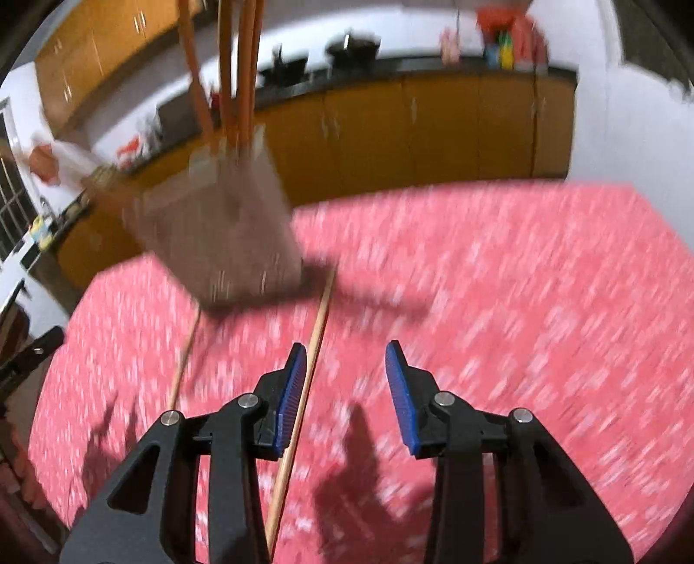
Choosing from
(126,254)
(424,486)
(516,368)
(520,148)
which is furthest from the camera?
(126,254)

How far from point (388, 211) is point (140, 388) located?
0.364 metres

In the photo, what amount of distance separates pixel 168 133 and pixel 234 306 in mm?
1971

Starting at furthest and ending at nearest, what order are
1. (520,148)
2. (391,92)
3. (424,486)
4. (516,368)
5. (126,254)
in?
(126,254) > (520,148) > (391,92) > (516,368) > (424,486)

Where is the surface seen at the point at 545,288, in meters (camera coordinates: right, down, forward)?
(0.185, 0.006, 0.198)

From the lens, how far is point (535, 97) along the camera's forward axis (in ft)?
3.083

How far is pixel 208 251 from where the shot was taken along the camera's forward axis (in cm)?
20.1

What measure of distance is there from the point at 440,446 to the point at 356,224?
282 mm

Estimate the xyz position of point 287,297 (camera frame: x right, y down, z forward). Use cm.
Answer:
(-5.7, 1.5, 25.2)

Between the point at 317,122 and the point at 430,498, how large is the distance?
1349mm

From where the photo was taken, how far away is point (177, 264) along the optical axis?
0.208 m

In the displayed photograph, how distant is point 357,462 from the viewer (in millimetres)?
142

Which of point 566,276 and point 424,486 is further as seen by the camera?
point 566,276

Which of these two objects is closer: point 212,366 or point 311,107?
point 212,366

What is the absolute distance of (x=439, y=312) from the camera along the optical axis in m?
0.211

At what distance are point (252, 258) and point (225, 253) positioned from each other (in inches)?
0.94

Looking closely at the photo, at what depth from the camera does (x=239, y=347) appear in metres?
0.227

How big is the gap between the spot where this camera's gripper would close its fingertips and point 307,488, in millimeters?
101

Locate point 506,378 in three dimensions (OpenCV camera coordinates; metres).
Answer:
(0.114, 0.069, 0.156)

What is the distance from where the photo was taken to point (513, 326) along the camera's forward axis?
0.183 m

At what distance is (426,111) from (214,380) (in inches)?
53.92

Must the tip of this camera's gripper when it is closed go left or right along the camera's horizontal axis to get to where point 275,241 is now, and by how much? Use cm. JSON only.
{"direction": "left", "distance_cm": 5.7}

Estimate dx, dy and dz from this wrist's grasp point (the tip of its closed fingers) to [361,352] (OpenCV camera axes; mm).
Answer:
(10, 18, 72)

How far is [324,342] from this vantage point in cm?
21.4

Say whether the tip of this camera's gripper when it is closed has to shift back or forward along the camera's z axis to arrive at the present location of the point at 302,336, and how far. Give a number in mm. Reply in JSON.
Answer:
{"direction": "forward", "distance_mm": 93}

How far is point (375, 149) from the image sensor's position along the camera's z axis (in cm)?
122.9

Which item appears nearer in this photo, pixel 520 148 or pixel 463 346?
pixel 463 346
